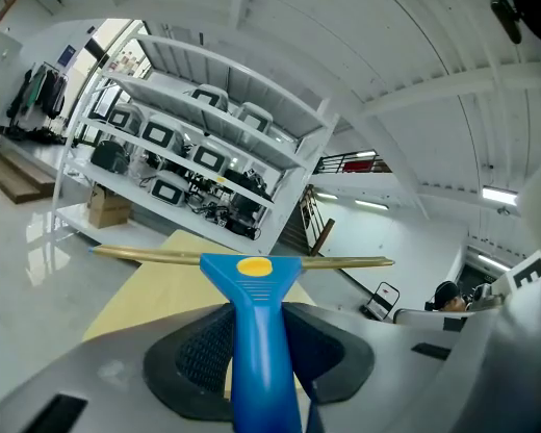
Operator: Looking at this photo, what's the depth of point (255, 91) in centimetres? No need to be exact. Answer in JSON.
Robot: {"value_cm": 118}
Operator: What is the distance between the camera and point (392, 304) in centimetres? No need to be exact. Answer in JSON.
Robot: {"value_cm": 242}
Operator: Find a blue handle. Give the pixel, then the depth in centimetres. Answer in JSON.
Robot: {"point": [258, 348], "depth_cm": 7}
